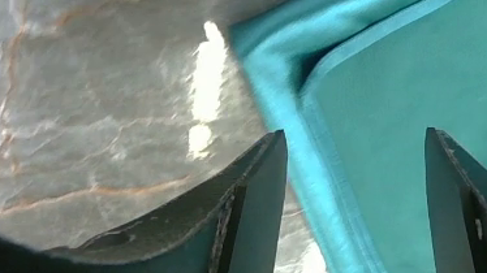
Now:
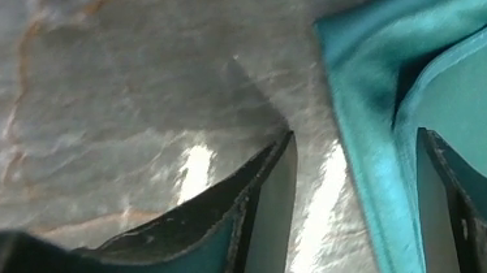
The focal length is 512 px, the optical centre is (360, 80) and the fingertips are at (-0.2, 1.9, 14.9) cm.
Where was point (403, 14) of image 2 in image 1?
[296, 19]
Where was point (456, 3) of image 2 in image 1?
[337, 8]
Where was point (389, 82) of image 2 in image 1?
[291, 72]
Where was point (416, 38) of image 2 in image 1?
[309, 36]
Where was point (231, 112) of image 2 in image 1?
[172, 102]
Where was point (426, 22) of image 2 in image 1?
[317, 24]
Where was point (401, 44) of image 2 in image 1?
[298, 42]
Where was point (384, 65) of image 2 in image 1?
[285, 59]
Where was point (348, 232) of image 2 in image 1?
[286, 212]
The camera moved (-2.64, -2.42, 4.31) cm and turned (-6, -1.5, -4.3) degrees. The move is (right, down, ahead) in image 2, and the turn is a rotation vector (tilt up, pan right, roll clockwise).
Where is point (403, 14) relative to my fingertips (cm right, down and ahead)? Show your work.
In image 1: (296, 19)
Lens distortion: small
Without the rotation = (296, 19) rotated by (6, 1.5, 4.3) degrees = (315, -40)
Disparity in x = 315 - 403 = -88 px
Pixels from centre = 315 - 360 = -45 px
Depth = (focal length * move right - pixels from centre * move ahead) / disparity = (512 * (-2.64) - (-45) * 4.31) / (-88) = (-1351.68 - (-193.95)) / (-88) = -1157.73 / (-88) = 13.2 cm
Right of the camera = (x - centre x) * depth / focal length = (403 - 360) * 13.2 / 512 = 1.1 cm
Down from the camera = (y - centre y) * depth / focal length = (14 - 80) * 13.2 / 512 = -1.7 cm
From the fingertips = (right, down, depth) - fingertips = (1.1, -1.7, 13.2) - (-0.2, 1.9, 14.9) = (1.3, -3.6, -1.7) cm
Is that point where the fingertips would close? no
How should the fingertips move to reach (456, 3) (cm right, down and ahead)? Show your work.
In image 1: (337, 8)
Lens distortion: small
Without the rotation = (337, 8) rotated by (6, 1.5, 4.3) degrees = (358, -49)
Disparity in x = 358 - 456 = -98 px
Pixels from centre = 358 - 360 = -2 px
Depth = (focal length * move right - pixels from centre * move ahead) / disparity = (512 * (-2.64) - (-2) * 4.31) / (-98) = (-1351.68 - (-8.62)) / (-98) = -1343.06 / (-98) = 13.7 cm
Right of the camera = (x - centre x) * depth / focal length = (456 - 360) * 13.7 / 512 = 2.6 cm
Down from the camera = (y - centre y) * depth / focal length = (3 - 80) * 13.7 / 512 = -2.1 cm
From the fingertips = (right, down, depth) - fingertips = (2.6, -2.1, 13.7) - (-0.2, 1.9, 14.9) = (2.8, -4.0, -1.2) cm
Is that point where the fingertips would close? no
